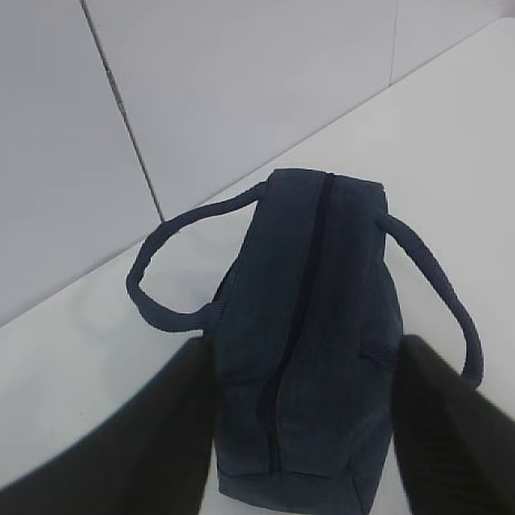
The separation between the fingertips and the lunch bag at (309, 317) measures 235 millimeters.
